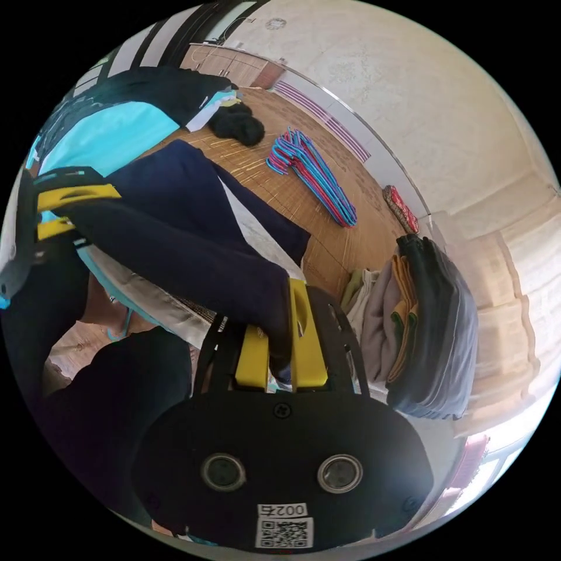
[INFO] closest to lens, point x=401, y=343 or point x=373, y=246: point x=401, y=343
[INFO] point x=315, y=156–point x=373, y=246 distance: 18.6 inches
[INFO] far object point x=315, y=156 vs point x=411, y=200: point x=411, y=200
